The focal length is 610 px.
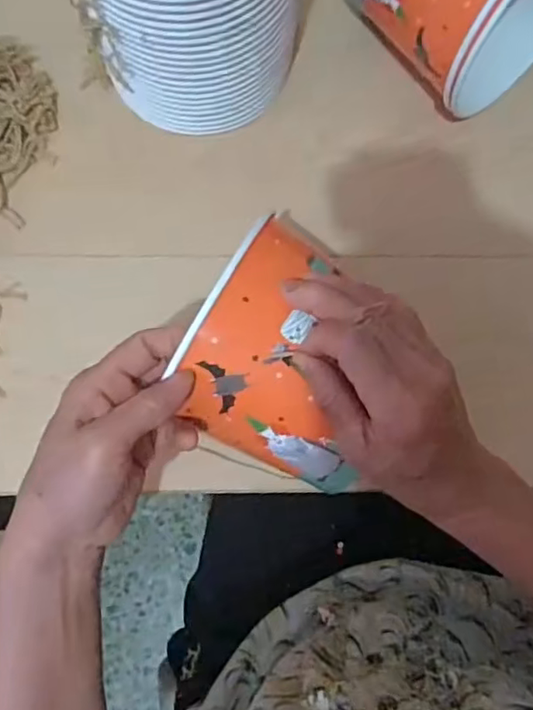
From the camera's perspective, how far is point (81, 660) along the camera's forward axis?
344 mm

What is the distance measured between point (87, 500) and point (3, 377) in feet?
0.77

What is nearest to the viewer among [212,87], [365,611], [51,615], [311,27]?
[51,615]

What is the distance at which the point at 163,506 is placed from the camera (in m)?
1.09

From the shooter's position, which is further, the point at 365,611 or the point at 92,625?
the point at 365,611

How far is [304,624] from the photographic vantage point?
45.5 cm

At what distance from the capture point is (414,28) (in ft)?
1.52

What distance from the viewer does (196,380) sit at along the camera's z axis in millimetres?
358

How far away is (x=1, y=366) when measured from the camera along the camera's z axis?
50.7 cm

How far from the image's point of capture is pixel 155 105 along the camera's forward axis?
51.2 centimetres

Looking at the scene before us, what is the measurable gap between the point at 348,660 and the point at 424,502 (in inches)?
5.63

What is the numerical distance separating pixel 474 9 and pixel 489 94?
0.12 meters

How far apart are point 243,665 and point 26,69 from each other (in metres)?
0.52

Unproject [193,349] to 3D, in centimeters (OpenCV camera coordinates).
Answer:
(-4.2, -0.3, 35.3)

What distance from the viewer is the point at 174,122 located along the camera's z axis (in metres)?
0.53

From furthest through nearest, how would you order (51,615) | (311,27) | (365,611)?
(311,27) > (365,611) > (51,615)

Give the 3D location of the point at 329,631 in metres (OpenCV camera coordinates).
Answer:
(0.043, 0.190, 0.416)

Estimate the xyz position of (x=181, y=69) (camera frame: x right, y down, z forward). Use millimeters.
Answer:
(-67, -226, 485)

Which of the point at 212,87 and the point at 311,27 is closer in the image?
the point at 212,87

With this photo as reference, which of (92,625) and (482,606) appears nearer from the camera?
(92,625)

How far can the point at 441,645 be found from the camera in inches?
16.85

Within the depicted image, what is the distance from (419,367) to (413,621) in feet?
0.73

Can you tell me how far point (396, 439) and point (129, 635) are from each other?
0.91 metres
